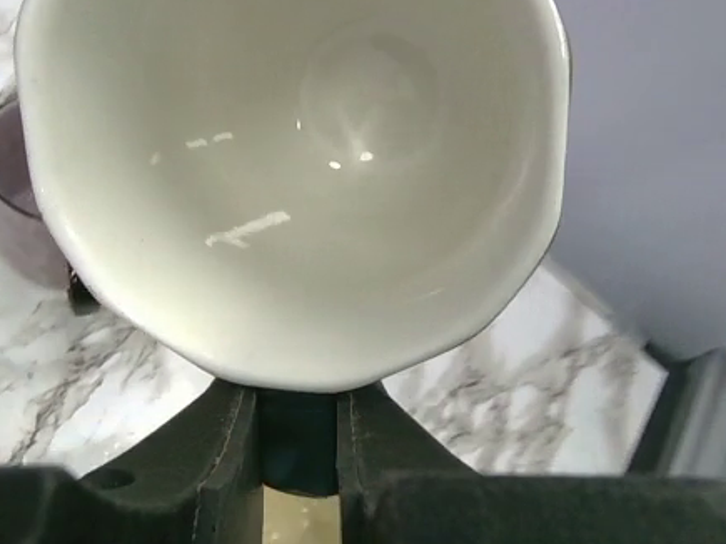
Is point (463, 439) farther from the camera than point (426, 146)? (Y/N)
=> Y.
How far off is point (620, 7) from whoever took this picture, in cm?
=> 45.5 cm.
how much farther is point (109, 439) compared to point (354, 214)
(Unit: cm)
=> 24.7 cm.
